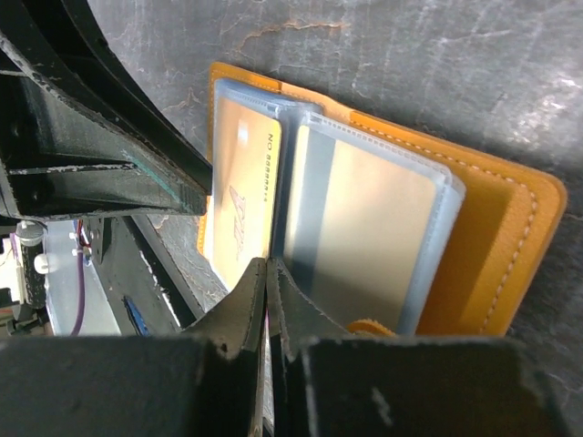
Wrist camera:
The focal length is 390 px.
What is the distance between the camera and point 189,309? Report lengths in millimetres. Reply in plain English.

260 mm.

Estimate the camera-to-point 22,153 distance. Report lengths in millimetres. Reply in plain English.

I'd estimate 154 mm.

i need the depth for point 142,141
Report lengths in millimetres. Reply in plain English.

Close to 159 mm.

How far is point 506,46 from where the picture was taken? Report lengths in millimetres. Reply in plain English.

Around 94 mm.

